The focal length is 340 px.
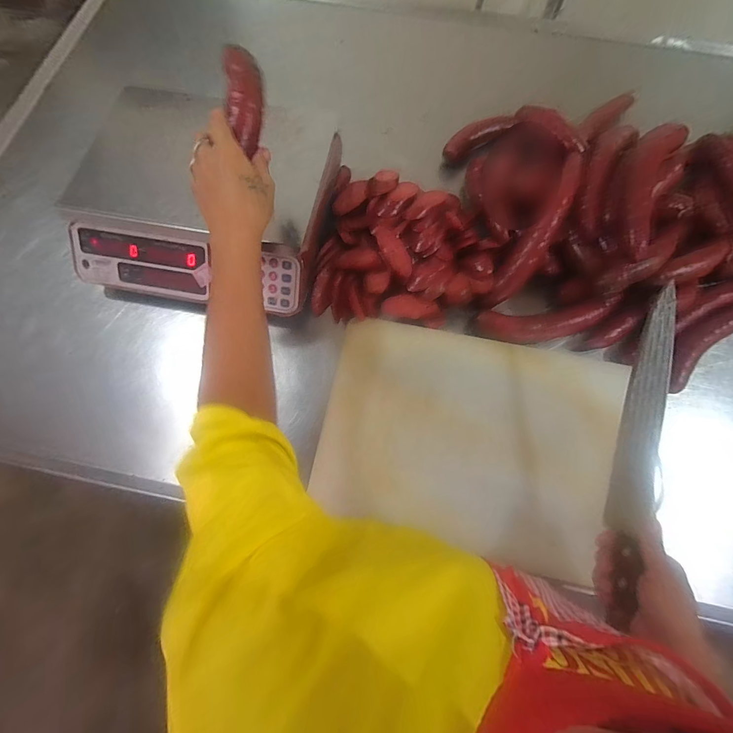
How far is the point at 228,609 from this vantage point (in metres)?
0.167

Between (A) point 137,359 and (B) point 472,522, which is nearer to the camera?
(B) point 472,522

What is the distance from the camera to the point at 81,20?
0.760 metres

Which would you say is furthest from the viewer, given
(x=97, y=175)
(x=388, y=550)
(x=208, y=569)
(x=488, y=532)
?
(x=97, y=175)

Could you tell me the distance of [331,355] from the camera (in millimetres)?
533

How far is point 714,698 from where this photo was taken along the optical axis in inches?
7.95

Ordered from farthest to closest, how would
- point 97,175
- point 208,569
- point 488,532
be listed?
point 97,175 > point 488,532 > point 208,569

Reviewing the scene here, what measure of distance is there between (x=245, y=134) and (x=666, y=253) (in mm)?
569

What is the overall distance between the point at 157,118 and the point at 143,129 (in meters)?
0.029

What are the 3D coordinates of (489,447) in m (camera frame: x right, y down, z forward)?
(0.166, 0.109, 0.464)

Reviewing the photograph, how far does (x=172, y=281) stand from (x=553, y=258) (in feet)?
1.882

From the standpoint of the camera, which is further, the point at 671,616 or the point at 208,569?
the point at 671,616

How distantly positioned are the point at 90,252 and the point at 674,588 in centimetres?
81.3

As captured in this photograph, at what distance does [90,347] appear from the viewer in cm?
53.4

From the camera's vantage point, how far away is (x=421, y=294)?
1.661 ft

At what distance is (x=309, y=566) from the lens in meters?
0.214

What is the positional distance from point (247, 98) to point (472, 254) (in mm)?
347

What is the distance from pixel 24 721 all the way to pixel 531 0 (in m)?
3.045

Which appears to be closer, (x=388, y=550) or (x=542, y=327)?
(x=388, y=550)

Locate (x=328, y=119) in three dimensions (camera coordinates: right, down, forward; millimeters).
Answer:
(-59, -380, 527)

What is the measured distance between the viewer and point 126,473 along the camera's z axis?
474 mm

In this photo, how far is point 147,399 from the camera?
514 millimetres

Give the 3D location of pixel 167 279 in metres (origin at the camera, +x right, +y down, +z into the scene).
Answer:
(-0.293, -0.129, 0.507)
